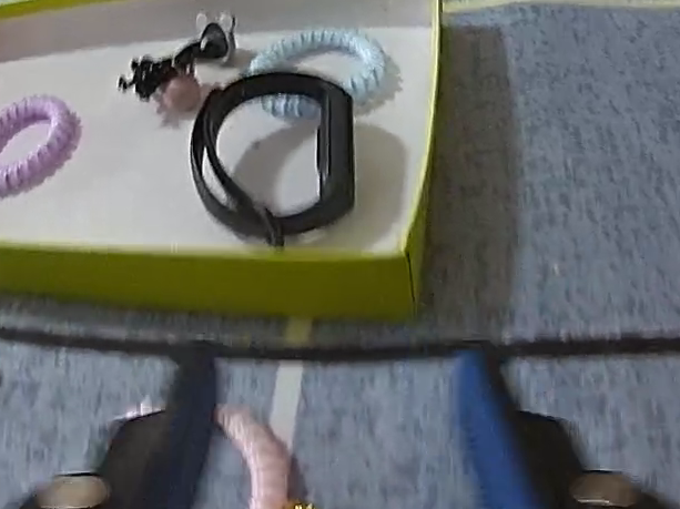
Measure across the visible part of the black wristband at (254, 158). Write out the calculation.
Actual span ≈ 5.1 cm
Opposite edges: (191, 158), (353, 158)
Apparent span = 353 - 191 = 162 px
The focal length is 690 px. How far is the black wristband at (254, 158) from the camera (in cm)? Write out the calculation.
Distance = focal length * actual span / apparent span = 690 * 5.1 / 162 = 21.7 cm
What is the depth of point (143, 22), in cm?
30.2
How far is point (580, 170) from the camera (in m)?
0.211
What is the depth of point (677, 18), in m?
0.256
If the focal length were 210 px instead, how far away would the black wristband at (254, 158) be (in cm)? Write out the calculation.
Distance = focal length * actual span / apparent span = 210 * 5.1 / 162 = 6.6 cm
